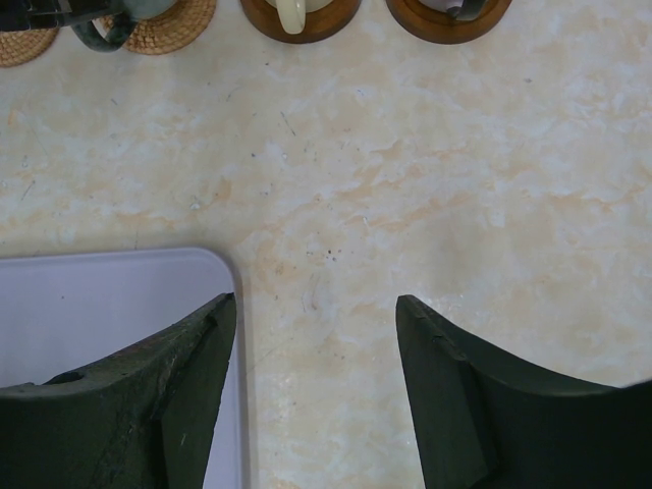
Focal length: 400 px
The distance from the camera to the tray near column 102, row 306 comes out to 31.6 centimetres.
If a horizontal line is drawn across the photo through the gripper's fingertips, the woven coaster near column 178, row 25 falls above it.
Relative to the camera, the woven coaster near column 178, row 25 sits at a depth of 34.2 centimetres.
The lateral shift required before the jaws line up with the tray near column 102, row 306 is 17.4 centimetres left.
